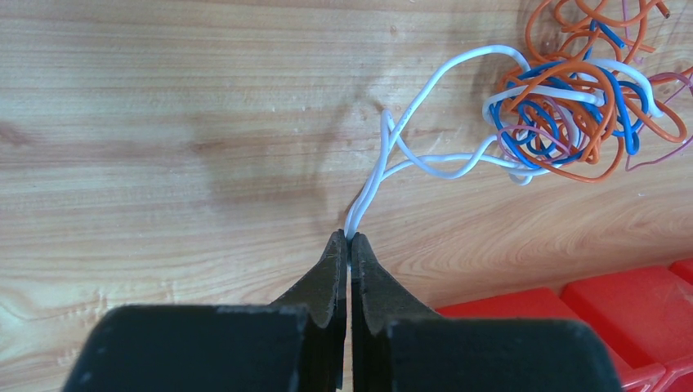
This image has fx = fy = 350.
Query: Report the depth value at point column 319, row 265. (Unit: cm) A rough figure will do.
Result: 11
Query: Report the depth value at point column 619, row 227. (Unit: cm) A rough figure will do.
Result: 25
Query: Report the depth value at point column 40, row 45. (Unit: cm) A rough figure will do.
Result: 10
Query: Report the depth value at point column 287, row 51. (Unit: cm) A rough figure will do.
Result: 13
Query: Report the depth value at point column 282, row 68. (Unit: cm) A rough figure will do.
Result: 13
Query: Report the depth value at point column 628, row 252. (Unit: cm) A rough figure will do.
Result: 27
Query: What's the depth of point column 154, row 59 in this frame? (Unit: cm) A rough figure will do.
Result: 11
